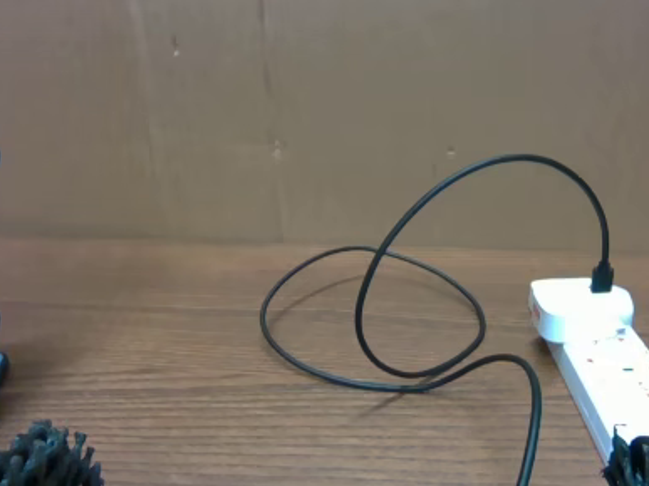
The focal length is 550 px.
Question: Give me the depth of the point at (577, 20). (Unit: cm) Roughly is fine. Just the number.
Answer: 51

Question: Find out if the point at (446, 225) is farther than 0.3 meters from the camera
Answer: Yes.

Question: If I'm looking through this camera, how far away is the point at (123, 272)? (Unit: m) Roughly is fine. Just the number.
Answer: 0.61

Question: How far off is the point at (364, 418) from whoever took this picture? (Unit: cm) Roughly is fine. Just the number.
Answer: 37

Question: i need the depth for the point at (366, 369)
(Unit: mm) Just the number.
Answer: 421

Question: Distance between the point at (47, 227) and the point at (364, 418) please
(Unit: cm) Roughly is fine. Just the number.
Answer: 54

